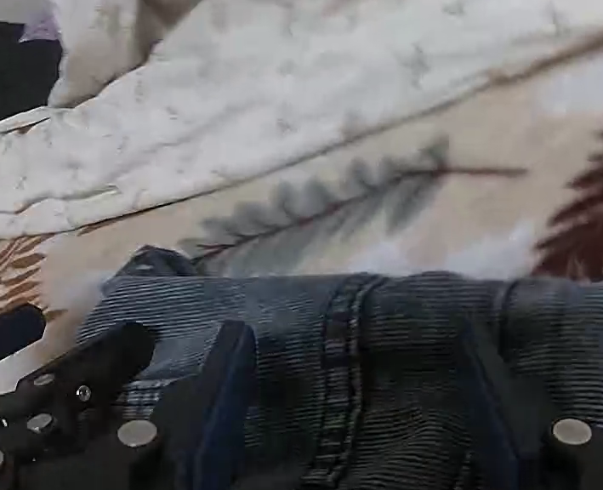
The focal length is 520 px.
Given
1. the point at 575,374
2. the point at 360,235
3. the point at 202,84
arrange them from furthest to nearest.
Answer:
the point at 202,84
the point at 360,235
the point at 575,374

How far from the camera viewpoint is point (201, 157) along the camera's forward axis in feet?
1.046

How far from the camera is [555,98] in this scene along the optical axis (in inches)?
8.57

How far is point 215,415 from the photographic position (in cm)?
8.9

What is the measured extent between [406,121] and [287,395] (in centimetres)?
17.0

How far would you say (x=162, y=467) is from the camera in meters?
0.076

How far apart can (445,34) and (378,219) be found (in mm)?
107

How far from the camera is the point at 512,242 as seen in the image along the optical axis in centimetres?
19.0

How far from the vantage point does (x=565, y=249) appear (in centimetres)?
17.6

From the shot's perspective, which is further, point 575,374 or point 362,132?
point 362,132

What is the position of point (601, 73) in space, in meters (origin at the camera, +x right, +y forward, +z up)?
(0.143, 0.210, 0.081)

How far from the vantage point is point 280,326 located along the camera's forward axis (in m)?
0.149

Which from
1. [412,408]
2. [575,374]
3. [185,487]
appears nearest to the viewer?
[185,487]

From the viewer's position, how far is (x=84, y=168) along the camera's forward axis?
40.4 cm

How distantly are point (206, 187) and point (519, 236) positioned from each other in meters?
0.189

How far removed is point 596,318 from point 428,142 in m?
0.152

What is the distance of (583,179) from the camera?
188 millimetres

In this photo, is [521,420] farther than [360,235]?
No

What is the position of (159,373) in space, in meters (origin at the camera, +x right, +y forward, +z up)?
(-0.048, 0.169, -0.043)

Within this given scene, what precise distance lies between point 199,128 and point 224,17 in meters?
0.093

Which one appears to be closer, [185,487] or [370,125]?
[185,487]

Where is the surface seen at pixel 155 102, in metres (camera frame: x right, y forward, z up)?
(-0.115, 0.383, 0.108)

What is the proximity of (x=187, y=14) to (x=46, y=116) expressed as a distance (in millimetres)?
199
